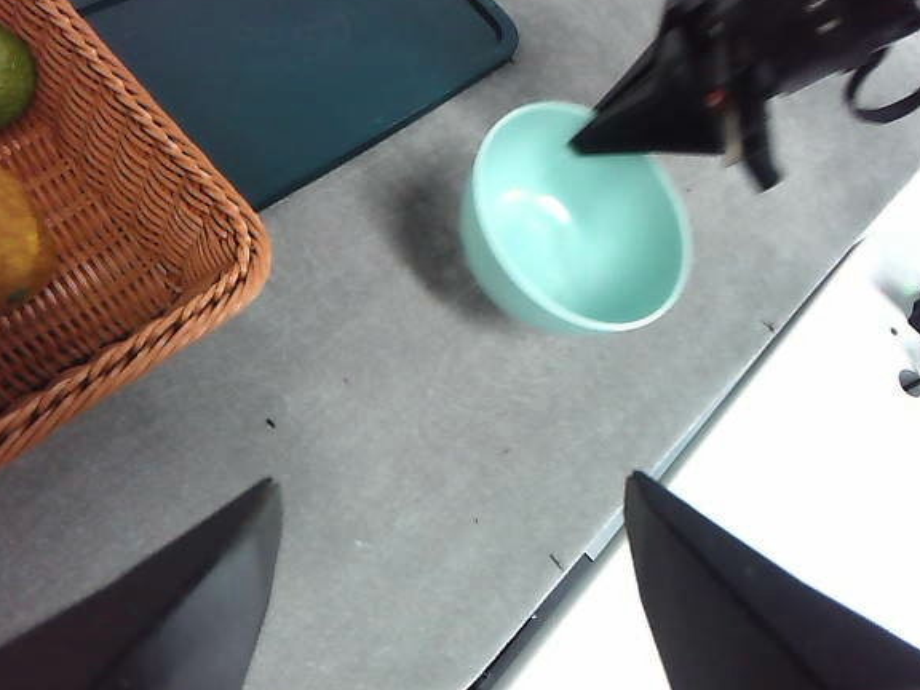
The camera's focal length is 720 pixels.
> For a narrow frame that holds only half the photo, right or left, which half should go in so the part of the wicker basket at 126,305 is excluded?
right
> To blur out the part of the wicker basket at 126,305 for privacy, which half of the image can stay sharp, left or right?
right
